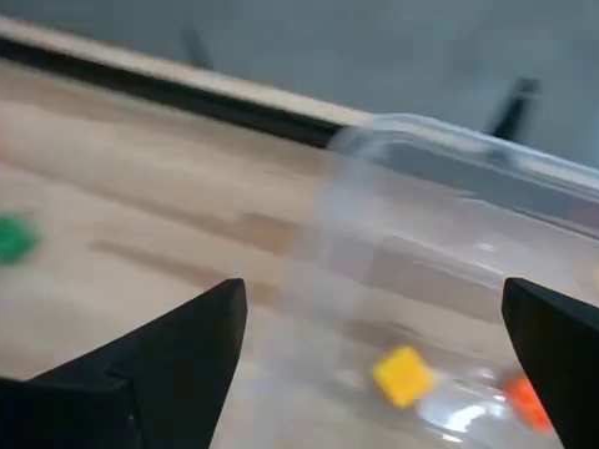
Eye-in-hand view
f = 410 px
(1) Estimate how far from the lens the surface at (350, 283) is. Report lengths in centimeters. No need to be exact.
Solution: 32
(2) Depth reading at the surface at (135, 92)? Report lengths in centimeters. No need to be exact.
Solution: 39
(3) Identify the one closer to the camera: the surface at (386, 29) or the surface at (144, 286).
Solution: surface at (144, 286)
(4) Quick check: how far is the surface at (386, 29) from the surface at (144, 286)? Report lengths in centimeters. No need to be exact.
Solution: 120
